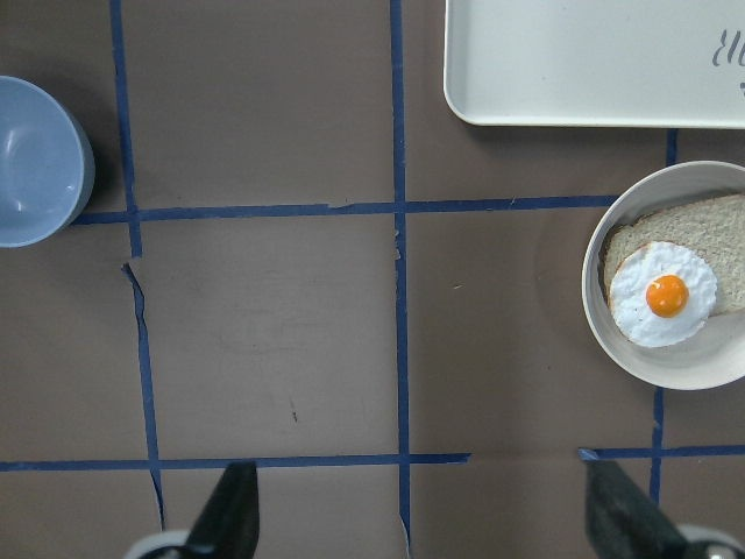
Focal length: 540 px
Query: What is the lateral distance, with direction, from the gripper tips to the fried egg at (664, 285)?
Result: It's 0.230 metres right.
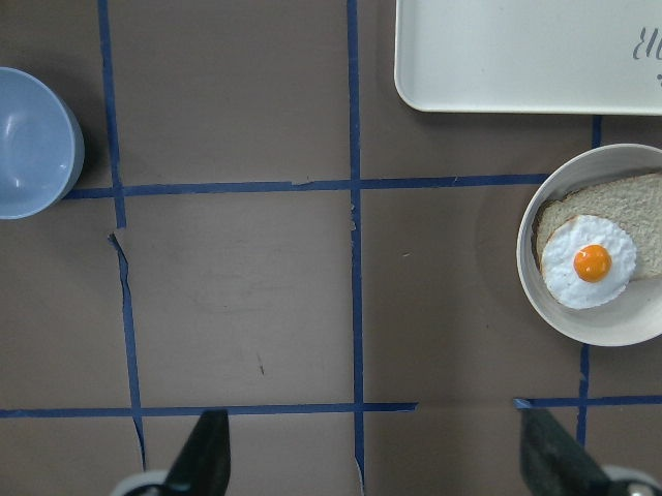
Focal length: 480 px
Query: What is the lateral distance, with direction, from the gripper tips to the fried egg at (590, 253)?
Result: It's 0.230 metres right.
